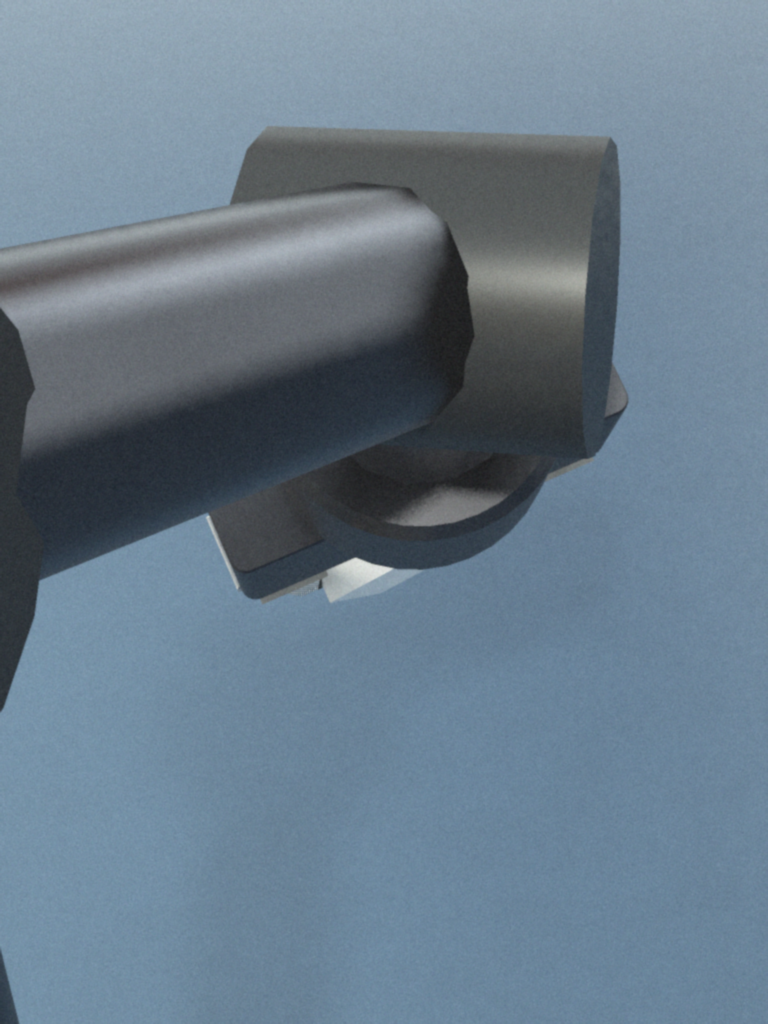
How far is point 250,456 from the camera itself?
10.42 inches

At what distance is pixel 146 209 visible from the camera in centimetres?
174.4

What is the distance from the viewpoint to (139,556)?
45.65 inches

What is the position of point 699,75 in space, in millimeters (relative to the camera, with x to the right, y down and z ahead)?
(373, -517, 2070)

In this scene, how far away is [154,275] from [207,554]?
35.93 inches

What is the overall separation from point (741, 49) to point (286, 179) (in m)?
1.964

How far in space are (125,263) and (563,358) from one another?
0.089 metres

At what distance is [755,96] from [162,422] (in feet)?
6.108

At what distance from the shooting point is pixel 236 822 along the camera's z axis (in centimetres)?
91.9

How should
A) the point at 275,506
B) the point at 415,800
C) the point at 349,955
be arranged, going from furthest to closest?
the point at 415,800 > the point at 349,955 > the point at 275,506

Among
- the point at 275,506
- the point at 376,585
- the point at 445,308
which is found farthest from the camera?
the point at 376,585

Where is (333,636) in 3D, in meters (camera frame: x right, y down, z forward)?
(-0.031, 0.076, 1.068)

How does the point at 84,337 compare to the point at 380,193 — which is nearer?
the point at 84,337

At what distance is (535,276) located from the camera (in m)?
0.305

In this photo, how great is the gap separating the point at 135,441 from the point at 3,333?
3.0cm

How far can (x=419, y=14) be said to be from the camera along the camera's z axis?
7.788ft

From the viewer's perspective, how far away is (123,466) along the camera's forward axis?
0.781 ft

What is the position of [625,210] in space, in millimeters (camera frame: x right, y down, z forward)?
(233, -291, 1687)

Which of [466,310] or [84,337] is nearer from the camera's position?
[84,337]

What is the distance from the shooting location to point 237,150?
1.895m

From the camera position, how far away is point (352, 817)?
0.919 metres

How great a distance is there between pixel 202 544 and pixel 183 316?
926 mm

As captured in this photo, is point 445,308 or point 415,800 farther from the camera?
point 415,800
